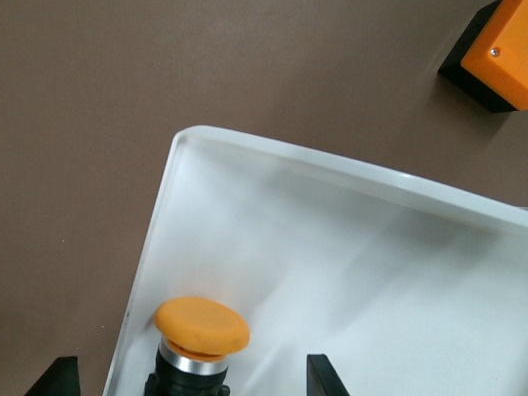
- Is the orange cube @ 500,54 or the button @ 196,356 located farther from the gripper's fingertips?
- the orange cube
- For lining up with the white drawer @ 376,279, which lateral direction is correct for the gripper?
- right
- Does moving the orange cube @ 500,54 to where the white drawer @ 376,279 is mean moving it farther from the camera or closer to the camera?
- closer
- To avoid the white drawer @ 376,279, does the gripper need to move down or up in the image?
- down
